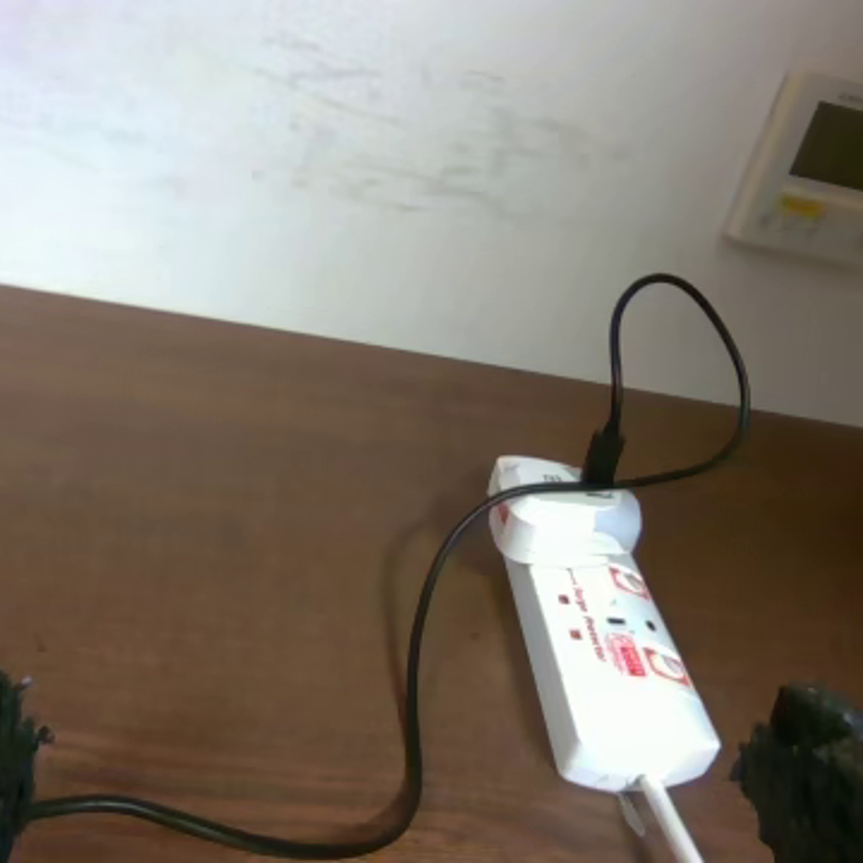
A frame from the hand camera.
Operator: how much to nudge the hand left or right for the power strip
Measure in inches.
Robot: Right 3.5 inches
Operator: how far do the fingers have to go forward to get to the power strip
Measure in inches.
Robot: 6.2 inches
